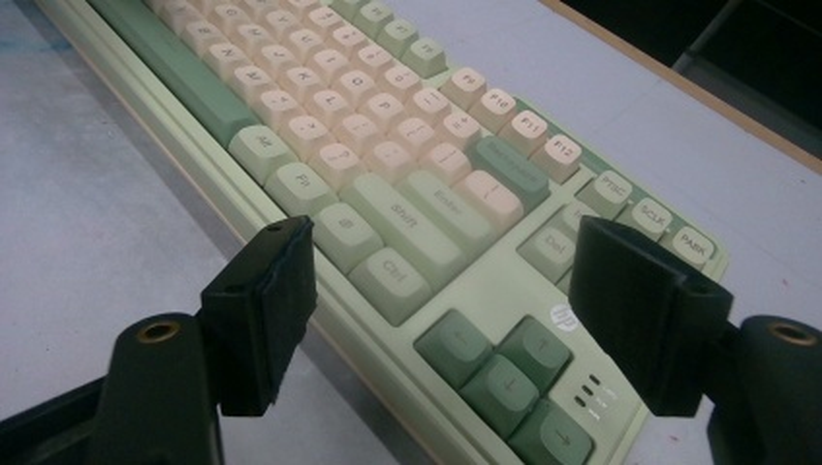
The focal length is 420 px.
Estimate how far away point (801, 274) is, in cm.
24.5
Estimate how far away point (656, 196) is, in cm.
19.7
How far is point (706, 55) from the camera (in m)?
1.338
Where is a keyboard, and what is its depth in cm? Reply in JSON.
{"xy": [313, 111], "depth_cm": 17.7}
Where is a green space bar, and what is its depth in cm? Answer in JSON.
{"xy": [218, 109], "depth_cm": 16.1}
